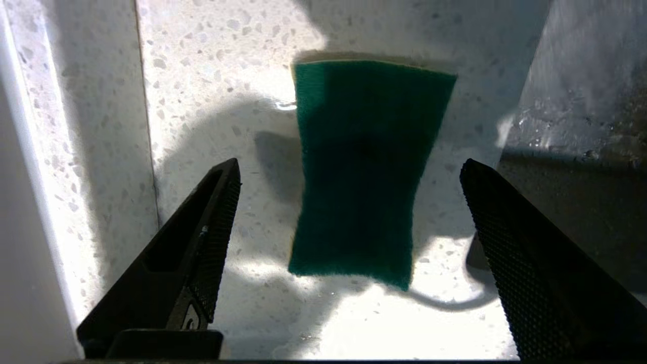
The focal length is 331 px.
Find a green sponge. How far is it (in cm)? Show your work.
Location: (361, 171)
Endpoints: (347, 274), (377, 61)
Apparent span = √((377 - 347)² + (274 - 61)²) = 215 px
True span ≈ 9.2 cm
Distance = focal length × true span / apparent span = 331 × 9.2 / 215 = 14.2 cm
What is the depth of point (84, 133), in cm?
11.3
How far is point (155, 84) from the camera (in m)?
0.14
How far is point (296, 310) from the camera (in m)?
0.18
